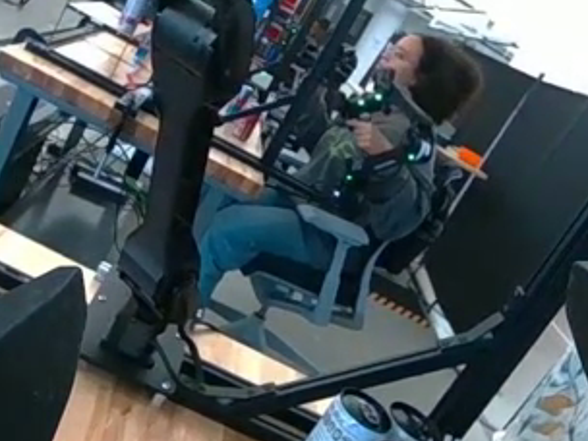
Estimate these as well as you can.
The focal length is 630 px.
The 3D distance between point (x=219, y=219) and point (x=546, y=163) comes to 2.39 m.
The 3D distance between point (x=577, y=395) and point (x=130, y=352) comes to 2.45 m.
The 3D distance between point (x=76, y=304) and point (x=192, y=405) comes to 0.65 m.
